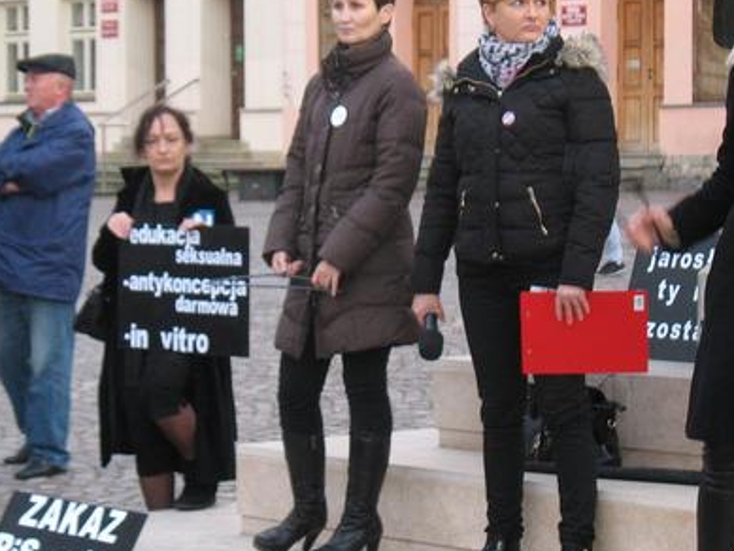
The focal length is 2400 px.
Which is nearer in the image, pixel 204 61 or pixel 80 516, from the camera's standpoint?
pixel 80 516

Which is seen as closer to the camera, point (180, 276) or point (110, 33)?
point (180, 276)

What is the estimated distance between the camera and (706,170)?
98.2 ft

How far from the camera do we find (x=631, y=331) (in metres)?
6.49

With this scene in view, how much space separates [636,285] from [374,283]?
2.04 meters

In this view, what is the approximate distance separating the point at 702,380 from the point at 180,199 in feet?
10.5

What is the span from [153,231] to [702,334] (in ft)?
9.59

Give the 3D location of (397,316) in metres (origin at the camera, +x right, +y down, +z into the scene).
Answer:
(0.09, 0.12, 7.11)

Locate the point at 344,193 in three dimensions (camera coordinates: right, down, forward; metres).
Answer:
(-0.07, -0.24, 7.14)

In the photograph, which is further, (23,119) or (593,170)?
(23,119)

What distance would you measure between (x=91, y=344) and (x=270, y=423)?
3896 millimetres

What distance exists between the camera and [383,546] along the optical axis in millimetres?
7312

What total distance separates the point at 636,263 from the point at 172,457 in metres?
1.90

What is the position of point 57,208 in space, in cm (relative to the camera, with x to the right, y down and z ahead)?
(-133, -29, 1028)

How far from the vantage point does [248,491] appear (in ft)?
25.5

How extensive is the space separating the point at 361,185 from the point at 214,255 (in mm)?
1097

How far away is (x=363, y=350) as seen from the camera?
7084 millimetres

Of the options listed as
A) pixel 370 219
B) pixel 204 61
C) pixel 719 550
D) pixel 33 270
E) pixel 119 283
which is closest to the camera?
pixel 719 550

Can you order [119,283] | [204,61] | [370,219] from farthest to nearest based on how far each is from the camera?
[204,61]
[119,283]
[370,219]

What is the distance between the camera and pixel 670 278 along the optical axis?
8.78m

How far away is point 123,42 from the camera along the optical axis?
40.0m

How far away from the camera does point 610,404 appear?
724 centimetres

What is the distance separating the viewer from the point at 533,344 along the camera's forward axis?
649cm
